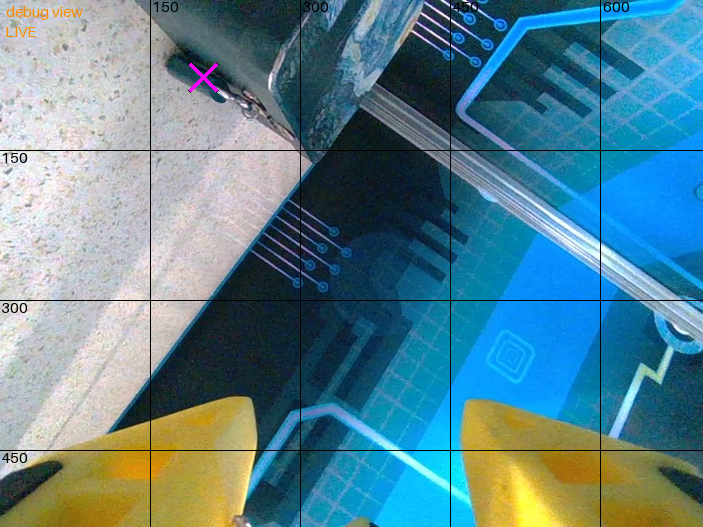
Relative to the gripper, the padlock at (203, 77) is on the left.
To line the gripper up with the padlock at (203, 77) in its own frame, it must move 0.059 m up.
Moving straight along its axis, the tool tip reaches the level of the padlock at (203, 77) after 0.160 m.
